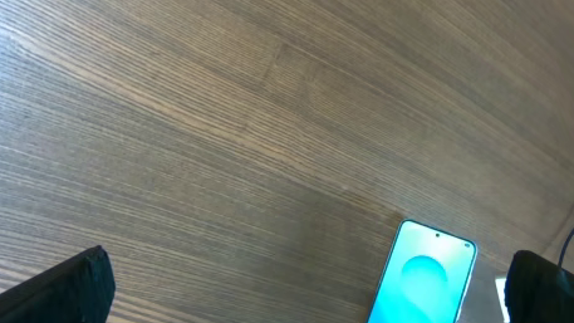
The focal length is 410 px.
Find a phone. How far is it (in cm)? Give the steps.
Position in the image: (425, 278)
Edges: (380, 284), (460, 311)
Apparent span = sqrt((460 - 380)^2 + (311 - 284)^2) = 84 px
Actual span: about 7.1 cm
Depth = focal length * actual span / apparent span = 410 * 7.1 / 84 = 34.7 cm
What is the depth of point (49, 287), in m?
0.072
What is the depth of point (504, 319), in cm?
43.9
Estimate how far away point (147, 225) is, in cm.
28.7
